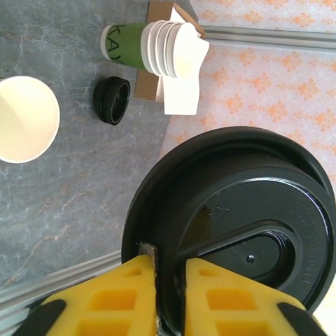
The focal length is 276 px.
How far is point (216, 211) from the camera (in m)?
0.090
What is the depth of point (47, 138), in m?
0.314
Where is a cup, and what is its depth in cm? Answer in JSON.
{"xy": [12, 119], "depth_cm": 32.7}
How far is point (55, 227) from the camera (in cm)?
51.3
